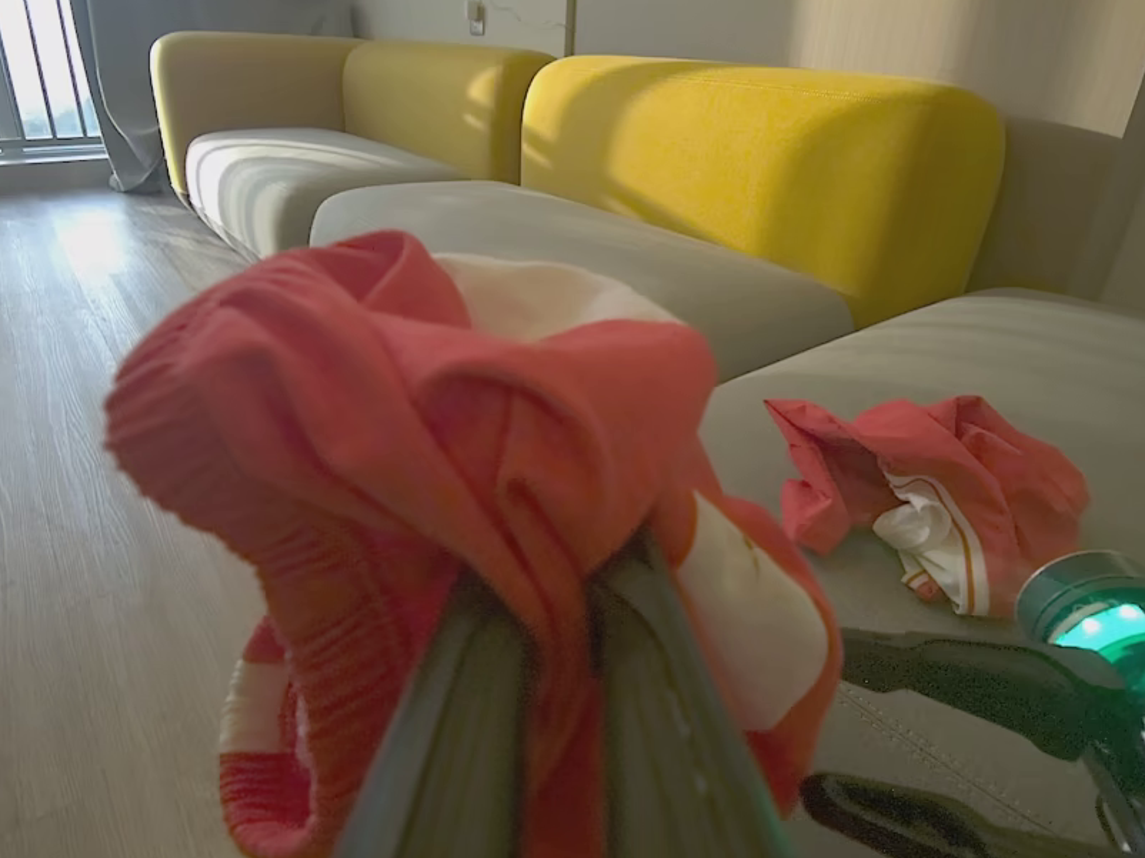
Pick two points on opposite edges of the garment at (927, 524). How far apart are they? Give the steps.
Real span ≈ 12.7 cm
Edge pixels: (926, 408), (929, 600)
Span in the image = √((929 − 926)² + (600 − 408)²) = 192 px
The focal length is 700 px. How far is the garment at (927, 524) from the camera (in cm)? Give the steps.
Depth = focal length × real span / span in the image = 700 × 12.7 / 192 = 46.3 cm
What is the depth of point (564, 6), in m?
2.04
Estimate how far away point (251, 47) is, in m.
2.46
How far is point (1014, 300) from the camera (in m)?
1.09
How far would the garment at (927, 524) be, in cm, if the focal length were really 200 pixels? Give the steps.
Depth = focal length × real span / span in the image = 200 × 12.7 / 192 = 13.2 cm
